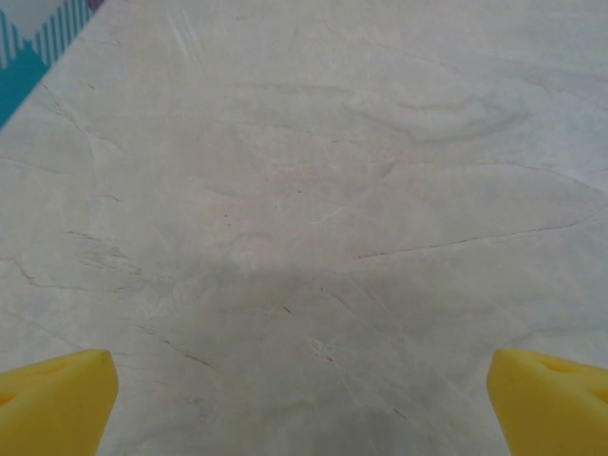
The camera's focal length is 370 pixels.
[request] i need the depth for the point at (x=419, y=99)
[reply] Roughly 0.216 m
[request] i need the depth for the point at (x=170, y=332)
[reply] Roughly 0.165 m
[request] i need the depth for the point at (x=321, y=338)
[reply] Roughly 0.155 m
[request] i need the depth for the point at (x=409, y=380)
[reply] Roughly 0.143 m
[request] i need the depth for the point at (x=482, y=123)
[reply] Roughly 0.201 m
